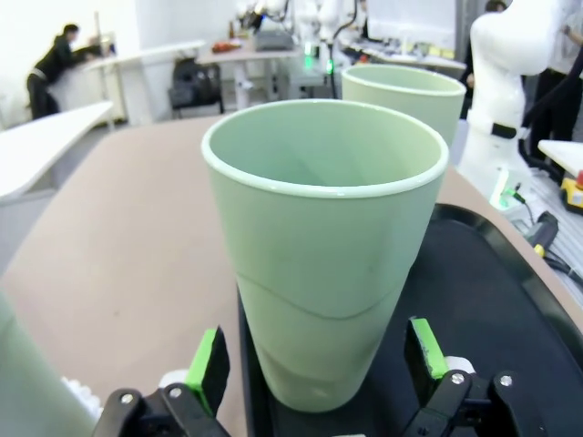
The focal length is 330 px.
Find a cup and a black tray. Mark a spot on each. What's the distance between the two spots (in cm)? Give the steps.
Cup: at (337, 218), depth ~ 8.1 cm
Black tray: at (495, 316), depth ~ 23.0 cm
Gap in the image plane ~ 17.4 cm
Depth gap = 23.0 - 8.1 = 14.9 cm
Straight-line distance = sqrt(gap in the image plane**2 + depth gap**2) = sqrt(17.4**2 + 14.9**2) = 22.9 cm
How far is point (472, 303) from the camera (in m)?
0.244
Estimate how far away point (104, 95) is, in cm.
284.7
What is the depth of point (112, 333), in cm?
22.8
